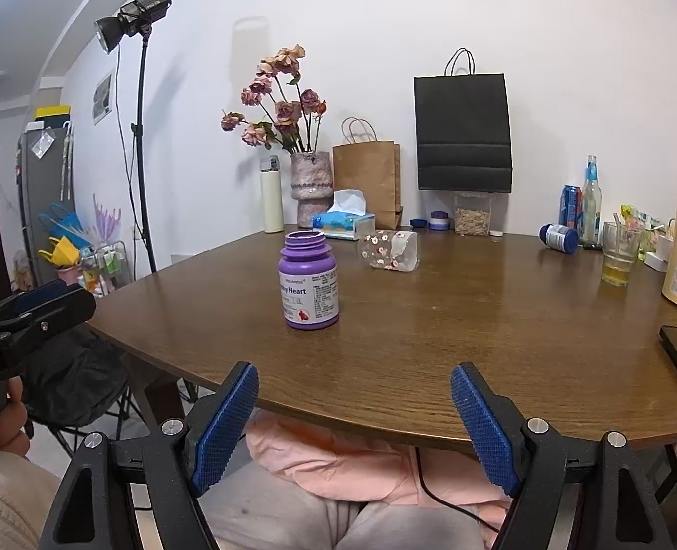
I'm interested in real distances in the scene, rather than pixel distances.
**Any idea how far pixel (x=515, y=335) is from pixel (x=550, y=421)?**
approximately 12.9 cm

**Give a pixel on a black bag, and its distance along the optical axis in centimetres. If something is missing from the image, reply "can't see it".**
(x=462, y=132), 66.3 cm

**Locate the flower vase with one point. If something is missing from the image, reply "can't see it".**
(x=312, y=189)

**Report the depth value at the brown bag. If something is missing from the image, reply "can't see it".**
approximately 87.0 cm

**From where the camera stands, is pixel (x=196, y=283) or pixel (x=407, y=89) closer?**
pixel (x=196, y=283)

